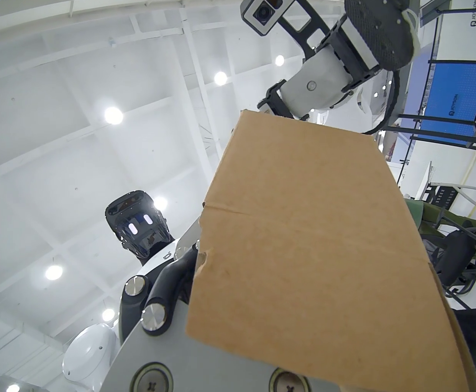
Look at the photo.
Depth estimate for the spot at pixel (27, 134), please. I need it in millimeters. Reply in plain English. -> From the viewpoint of this photo, the spot at pixel (27, 134) is 2152mm away.
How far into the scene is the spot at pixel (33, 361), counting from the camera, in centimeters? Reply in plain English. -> The spot at pixel (33, 361) has a depth from the camera of 332.3cm.
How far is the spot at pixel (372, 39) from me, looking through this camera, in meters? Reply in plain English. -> The range from the camera to the spot at pixel (372, 39) is 0.103m.
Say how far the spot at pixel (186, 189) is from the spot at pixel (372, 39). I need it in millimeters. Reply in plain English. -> The distance of the spot at pixel (186, 189) from the spot at pixel (372, 39) is about 3699mm.
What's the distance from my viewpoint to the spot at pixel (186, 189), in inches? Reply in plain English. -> Along the camera's viewing axis, the spot at pixel (186, 189) is 142.3in out.
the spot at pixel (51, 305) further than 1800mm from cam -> yes
